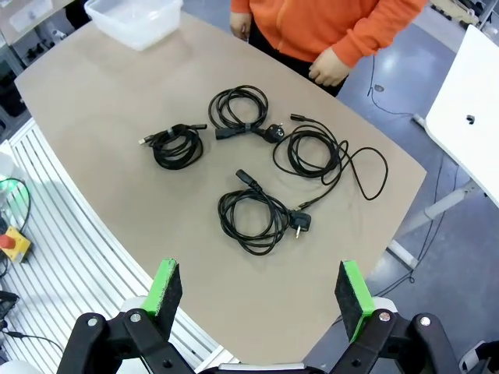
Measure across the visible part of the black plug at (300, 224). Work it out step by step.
True size ≈ 3.7 cm
Edge pixels: (290, 224), (309, 224)
Size in the image = 309 - 290 = 19 px
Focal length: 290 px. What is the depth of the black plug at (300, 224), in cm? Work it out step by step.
Depth = focal length * true size / size in the image = 290 * 3.7 / 19 = 56.5 cm
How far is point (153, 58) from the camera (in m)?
0.716
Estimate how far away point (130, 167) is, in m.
0.583
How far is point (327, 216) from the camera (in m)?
0.556
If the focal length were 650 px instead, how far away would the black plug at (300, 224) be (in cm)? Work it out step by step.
Depth = focal length * true size / size in the image = 650 * 3.7 / 19 = 126.6 cm
